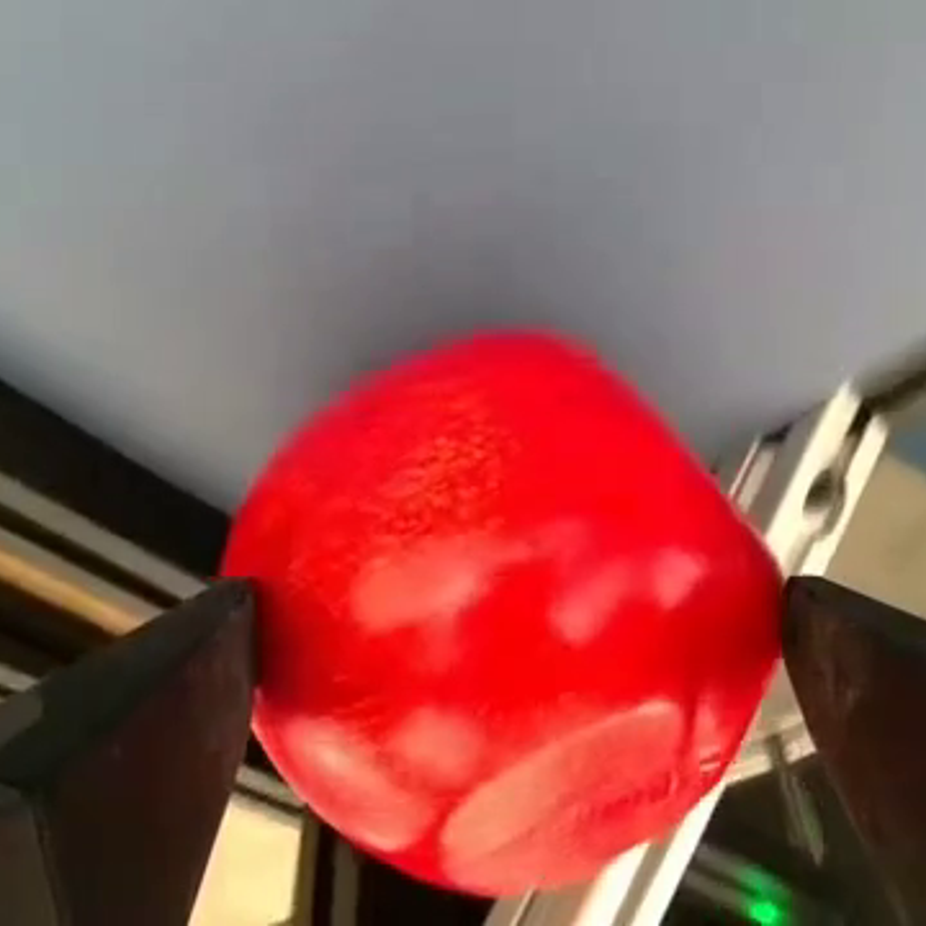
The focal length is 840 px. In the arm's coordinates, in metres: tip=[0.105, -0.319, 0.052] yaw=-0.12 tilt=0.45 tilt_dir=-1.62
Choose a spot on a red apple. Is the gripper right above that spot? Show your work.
Red apple: at (495, 605)
Going straight down, the gripper lands at: (515, 615)
Error right in the picture ≈ -0.004 m
Error up in the picture ≈ 0.015 m
Picture right, in the arm's axes = (cos(yaw), sin(yaw)) = (cos(-0.12), sin(-0.12)) = (0.993, -0.120)
Picture up, in the arm's axes = (-sin(yaw), cos(yaw)) = (0.120, 0.993)
Move = error right × picture right + error up × picture up = -0.004 × (0.993, -0.120) + 0.015 × (0.120, 0.993) = (-0.002, 0.015) m
Goal = tip + move = (0.105, -0.319) + (-0.002, 0.015) = (0.103, -0.304) m
Length of the move = √((-0.002)² + 0.015²) = 0.015 m
Lined up (within 0.02 m)? 0.015 < 0.02, so yes
